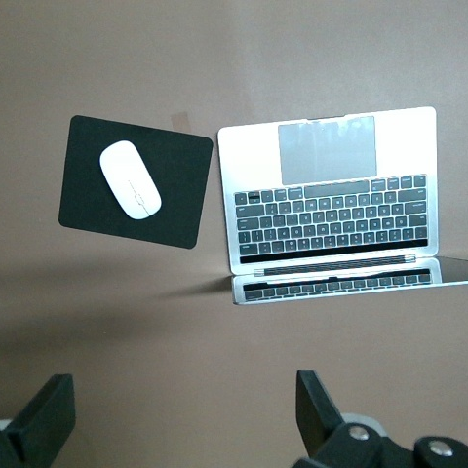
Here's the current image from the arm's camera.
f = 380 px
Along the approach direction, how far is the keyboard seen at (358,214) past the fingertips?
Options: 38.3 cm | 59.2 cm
38.3 cm
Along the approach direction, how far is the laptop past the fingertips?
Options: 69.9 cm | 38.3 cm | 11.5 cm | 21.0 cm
38.3 cm
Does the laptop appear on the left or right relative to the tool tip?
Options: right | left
right
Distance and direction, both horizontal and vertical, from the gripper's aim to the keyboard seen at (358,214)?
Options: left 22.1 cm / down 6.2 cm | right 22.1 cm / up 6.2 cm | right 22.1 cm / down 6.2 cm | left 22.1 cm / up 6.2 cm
right 22.1 cm / up 6.2 cm
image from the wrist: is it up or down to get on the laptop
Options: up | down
up
